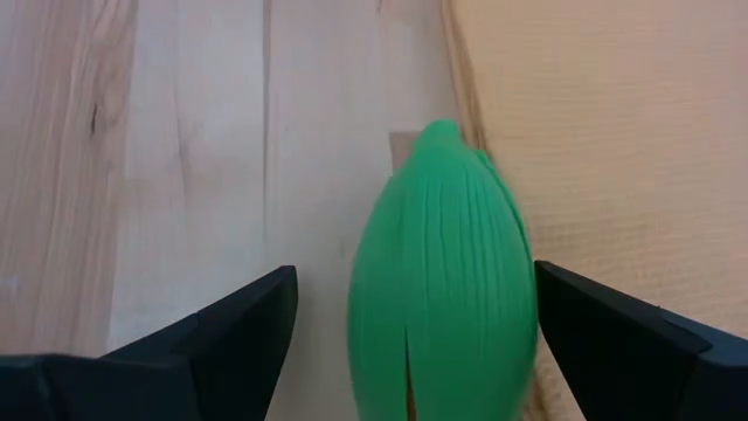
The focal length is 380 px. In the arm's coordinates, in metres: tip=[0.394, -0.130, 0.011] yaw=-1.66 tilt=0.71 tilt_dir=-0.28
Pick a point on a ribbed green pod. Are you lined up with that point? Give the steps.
Ribbed green pod: at (442, 308)
Where the gripper would land if lowered straight down: (412, 280)
Gap right in the picture ~ 0.000 m
Gap up in the picture ~ -0.010 m
Picture right, in the arm's axes = (cos(yaw), sin(yaw)) = (cos(-1.66), sin(-1.66)) = (-0.089, -0.996)
Picture up, in the arm's axes = (-sin(yaw), cos(yaw)) = (0.996, -0.089)
Move = gap right * picture right + gap up * picture up = 0.000 * (-0.089, -0.996) + (-0.010) * (0.996, -0.089) = (-0.010, 0.001) m
Target = tip + move = (0.394, -0.130) + (-0.010, 0.001) = (0.384, -0.129) m
Distance to move = sqrt((-0.010)**2 + 0.001**2) = 0.010 m
Lined up (within 0.02 m)? 0.010 < 0.02, so yes
